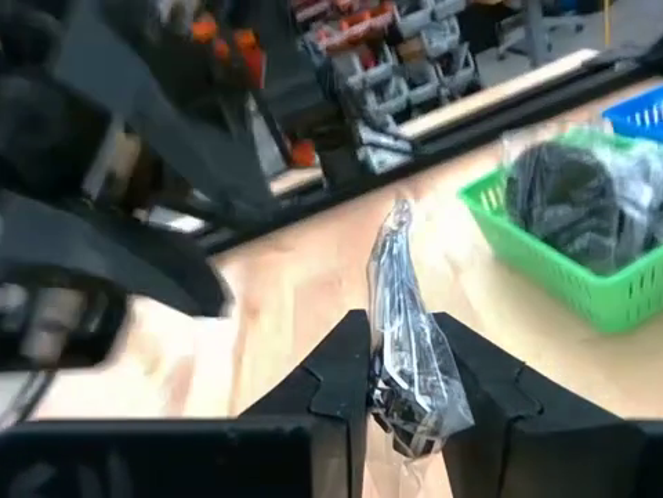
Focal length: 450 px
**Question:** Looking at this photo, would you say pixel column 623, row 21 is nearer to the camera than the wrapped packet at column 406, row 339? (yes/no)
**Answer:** No.

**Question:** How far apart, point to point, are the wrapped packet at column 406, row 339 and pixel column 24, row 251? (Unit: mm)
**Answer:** Straight line: 126 mm.

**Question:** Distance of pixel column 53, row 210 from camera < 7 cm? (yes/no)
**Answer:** No.

